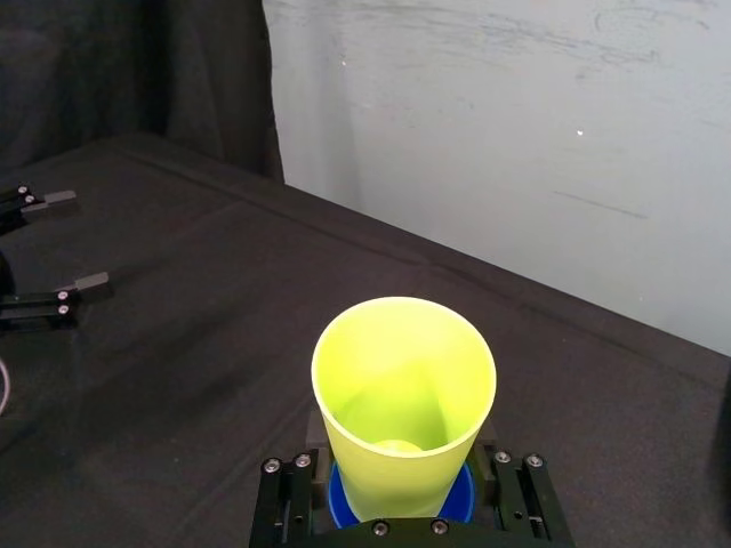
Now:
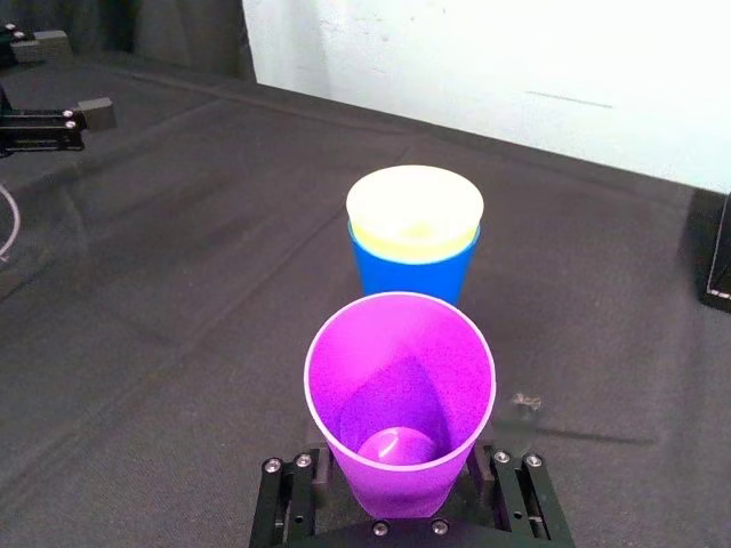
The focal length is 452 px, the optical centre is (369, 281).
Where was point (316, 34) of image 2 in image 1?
[346, 115]
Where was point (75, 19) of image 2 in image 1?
[112, 103]
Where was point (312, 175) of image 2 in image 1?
[320, 313]
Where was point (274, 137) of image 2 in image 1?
[287, 257]
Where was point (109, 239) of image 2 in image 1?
[104, 387]
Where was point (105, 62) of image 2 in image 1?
[136, 146]
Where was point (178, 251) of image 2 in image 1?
[171, 411]
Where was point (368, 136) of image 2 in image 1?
[383, 263]
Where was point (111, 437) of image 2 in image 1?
out of view
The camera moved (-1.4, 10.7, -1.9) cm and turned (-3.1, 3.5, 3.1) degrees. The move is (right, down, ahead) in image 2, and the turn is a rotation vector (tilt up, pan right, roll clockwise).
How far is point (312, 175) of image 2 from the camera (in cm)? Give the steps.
In image 1: (320, 313)
Lens distortion: small
Corrected for the turn = (320, 313) rotated by (3.1, -3.5, -3.1) degrees = (293, 292)
Parallax in y = 292 - 175 = 117 px
Pixels from centre = 292 - 281 = 11 px
Depth = (focal length × move down - pixels from centre × move ahead) / parallax = (452 × 10.7 - 11 × (-1.9)) / 117 = (4836.4 - (-20.9)) / 117 = 4857.3 / 117 = 41.5 cm
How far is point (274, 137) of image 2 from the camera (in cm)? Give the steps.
In image 1: (287, 257)
Lens distortion: small
Corrected for the turn = (287, 257) rotated by (3.1, -3.5, -3.1) degrees = (256, 237)
Parallax in y = 237 - 137 = 100 px
Pixels from centre = 237 - 281 = -44 px
Depth = (focal length × move down - pixels from centre × move ahead) / parallax = (452 × 10.7 - (-44) × (-1.9)) / 100 = (4836.4 - 83.6) / 100 = 4752.8 / 100 = 47.5 cm
